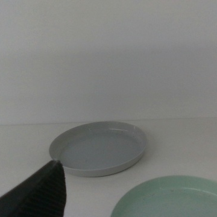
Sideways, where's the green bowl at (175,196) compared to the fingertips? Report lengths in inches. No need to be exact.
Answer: Roughly 2in to the right for the green bowl at (175,196).
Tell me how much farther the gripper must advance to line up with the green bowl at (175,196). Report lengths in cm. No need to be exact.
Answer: 23cm more.
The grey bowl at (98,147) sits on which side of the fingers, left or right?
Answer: I'm going with left.
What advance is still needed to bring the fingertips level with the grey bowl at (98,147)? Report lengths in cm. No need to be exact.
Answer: Roughly 38cm ahead of the tips.
